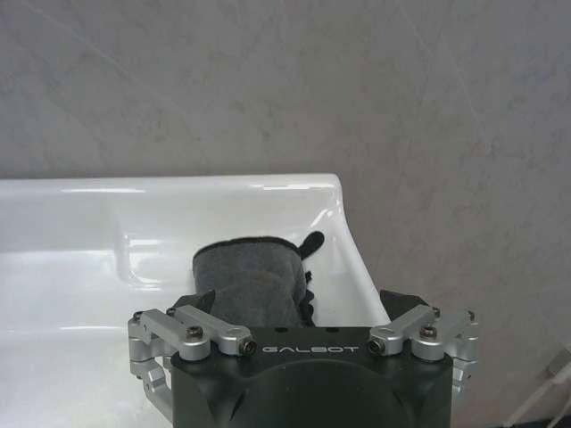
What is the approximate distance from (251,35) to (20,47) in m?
0.177

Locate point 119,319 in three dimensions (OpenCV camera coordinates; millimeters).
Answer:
(-137, 87, 293)

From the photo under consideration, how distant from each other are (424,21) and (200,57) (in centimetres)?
19.6

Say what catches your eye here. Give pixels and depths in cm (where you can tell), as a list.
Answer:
- dark grey towel (252, 283)
- white washbasin (62, 223): 32.6 cm

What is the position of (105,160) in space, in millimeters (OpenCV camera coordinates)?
(-166, -54, 328)

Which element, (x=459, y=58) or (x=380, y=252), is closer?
(x=459, y=58)

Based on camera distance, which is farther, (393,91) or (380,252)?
(380,252)

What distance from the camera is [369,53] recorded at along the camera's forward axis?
1.004ft

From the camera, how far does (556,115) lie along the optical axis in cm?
38.0

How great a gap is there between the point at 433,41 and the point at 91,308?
1.255 ft

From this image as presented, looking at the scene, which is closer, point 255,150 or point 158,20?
point 158,20

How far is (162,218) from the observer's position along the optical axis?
334 mm

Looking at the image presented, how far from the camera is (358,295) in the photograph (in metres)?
0.272

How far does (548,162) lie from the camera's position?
1.368 ft

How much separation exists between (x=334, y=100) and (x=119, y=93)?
0.191 meters

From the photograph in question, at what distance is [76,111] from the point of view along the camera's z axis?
29.8cm

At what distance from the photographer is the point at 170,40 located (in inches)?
10.86

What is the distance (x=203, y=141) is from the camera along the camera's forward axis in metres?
0.333
